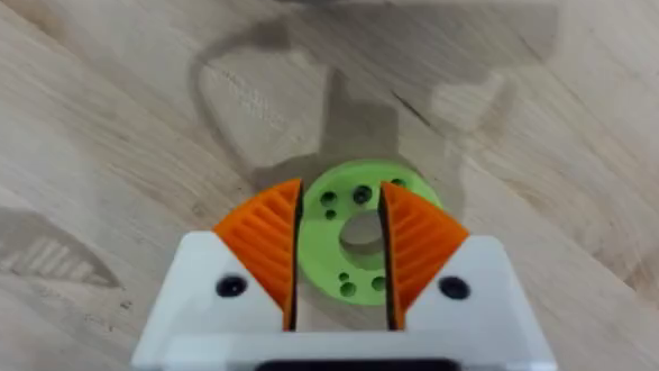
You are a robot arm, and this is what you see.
**Tell me the distance between the camera and the holed lime disc at (x=355, y=249). Measure in cm.**
25.7 centimeters.

**How far does the camera sit from the point at (x=92, y=243), in cm?**
25.7 centimeters.

**Compute the norm of the vector from the holed lime disc at (x=355, y=249) to the point at (x=541, y=309). Measure in cm.**
13.8 centimeters.

**What's the distance to the point at (x=618, y=335) from the camera position, in cm?**
28.8 centimeters.

**Give me the range from the camera to the point at (x=389, y=145). Measure in cm.**
24.6 centimeters.

**Please report the distance between the lens and the point at (x=541, y=309). Measure in cm.**
28.0 centimeters.

